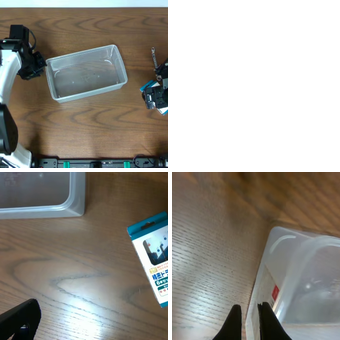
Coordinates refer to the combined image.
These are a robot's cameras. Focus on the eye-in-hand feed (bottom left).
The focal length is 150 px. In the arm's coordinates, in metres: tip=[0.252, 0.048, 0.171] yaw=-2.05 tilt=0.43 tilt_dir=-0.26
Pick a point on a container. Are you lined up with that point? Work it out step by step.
Container: at (19, 211)
Where the gripper would land: (117, 273)
Error right in the picture ≈ -0.133 m
Error up in the picture ≈ 0.094 m
Picture right, in the arm's axes = (cos(yaw), sin(yaw)) = (cos(-2.05), sin(-2.05)) = (-0.461, -0.887)
Picture up, in the arm's axes = (-sin(yaw), cos(yaw)) = (0.887, -0.461)
Move = error right * picture right + error up * picture up = -0.133 * (-0.461, -0.887) + 0.094 * (0.887, -0.461) = (0.145, 0.075) m
Goal = tip + move = (0.252, 0.048) + (0.145, 0.075) = (0.397, 0.123) m
Distance to move = sqrt(0.145^2 + 0.075^2) = 0.163 m
Lined up (within 0.02 m)? 0.163 >= 0.02, so no
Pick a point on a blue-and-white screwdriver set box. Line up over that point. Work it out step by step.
Blue-and-white screwdriver set box: at (166, 259)
Where the gripper would land: (117, 273)
Error right in the picture ≈ 0.082 m
Error up in the picture ≈ 0.028 m
Picture right, in the arm's axes = (cos(yaw), sin(yaw)) = (cos(-2.05), sin(-2.05)) = (-0.461, -0.887)
Picture up, in the arm's axes = (-sin(yaw), cos(yaw)) = (0.887, -0.461)
Move = error right * picture right + error up * picture up = 0.082 * (-0.461, -0.887) + 0.028 * (0.887, -0.461) = (-0.013, -0.086) m
Goal = tip + move = (0.252, 0.048) + (-0.013, -0.086) = (0.239, -0.038) m
Distance to move = sqrt((-0.013)^2 + (-0.086)^2) = 0.087 m
Lined up before moving (within 0.02 m)? 0.087 >= 0.02, so no
